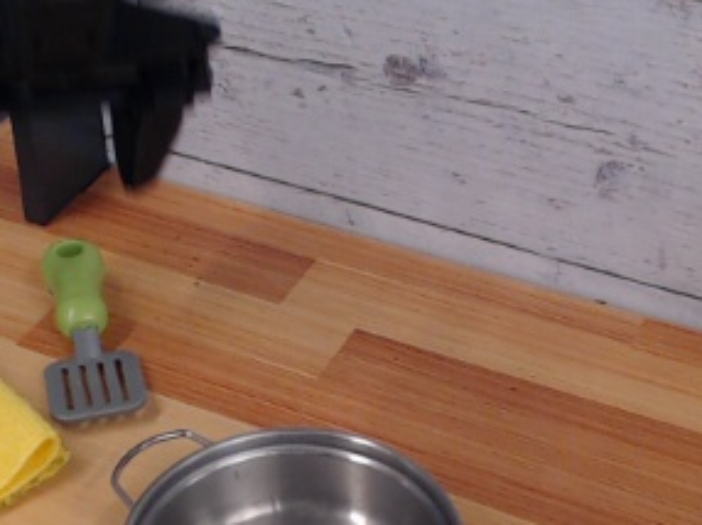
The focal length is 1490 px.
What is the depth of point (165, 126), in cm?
47.9
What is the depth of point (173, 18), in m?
0.463
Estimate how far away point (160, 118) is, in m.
0.475
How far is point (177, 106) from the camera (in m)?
0.471
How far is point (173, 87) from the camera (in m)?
0.470
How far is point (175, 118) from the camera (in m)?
0.477
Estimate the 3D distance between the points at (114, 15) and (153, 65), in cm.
1.9
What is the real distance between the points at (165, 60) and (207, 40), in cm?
1.5
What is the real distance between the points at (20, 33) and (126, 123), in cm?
7.4
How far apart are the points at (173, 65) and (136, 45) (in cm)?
1.6
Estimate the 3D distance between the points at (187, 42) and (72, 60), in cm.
3.9
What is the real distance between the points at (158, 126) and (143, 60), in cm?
2.8
